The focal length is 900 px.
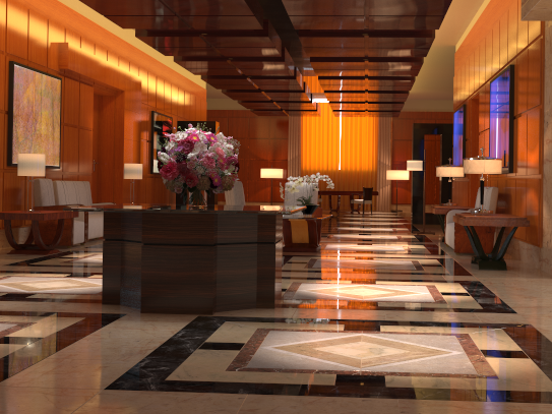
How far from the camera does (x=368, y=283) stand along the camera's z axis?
8604 mm

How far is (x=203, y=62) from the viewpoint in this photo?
57.4ft

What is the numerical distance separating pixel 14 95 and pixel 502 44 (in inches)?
276

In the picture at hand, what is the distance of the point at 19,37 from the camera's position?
1286cm

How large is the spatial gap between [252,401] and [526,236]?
306 inches

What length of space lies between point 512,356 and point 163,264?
2601mm

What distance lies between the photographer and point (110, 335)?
5.53m

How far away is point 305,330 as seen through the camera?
580 cm

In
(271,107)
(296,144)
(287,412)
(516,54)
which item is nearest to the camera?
(287,412)

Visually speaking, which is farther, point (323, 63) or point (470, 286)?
point (323, 63)

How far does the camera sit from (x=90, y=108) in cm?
1623

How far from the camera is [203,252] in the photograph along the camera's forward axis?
21.0 feet

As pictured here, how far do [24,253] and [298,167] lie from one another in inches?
900

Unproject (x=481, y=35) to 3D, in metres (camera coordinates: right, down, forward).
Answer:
(3.62, -3.02, 15.67)

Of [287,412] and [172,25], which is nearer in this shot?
[287,412]

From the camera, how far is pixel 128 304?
267 inches

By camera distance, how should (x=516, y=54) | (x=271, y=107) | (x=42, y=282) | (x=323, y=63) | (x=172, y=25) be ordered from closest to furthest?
1. (x=42, y=282)
2. (x=516, y=54)
3. (x=172, y=25)
4. (x=323, y=63)
5. (x=271, y=107)

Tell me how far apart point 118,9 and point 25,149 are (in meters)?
2.48

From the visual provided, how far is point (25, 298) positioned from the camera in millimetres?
7204

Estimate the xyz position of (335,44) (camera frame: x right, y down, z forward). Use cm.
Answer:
(100, -271, 1491)

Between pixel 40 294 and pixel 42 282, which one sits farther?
pixel 42 282

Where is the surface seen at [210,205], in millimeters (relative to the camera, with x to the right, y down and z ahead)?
(-532, -10, 7407)

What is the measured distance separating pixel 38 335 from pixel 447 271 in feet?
18.2
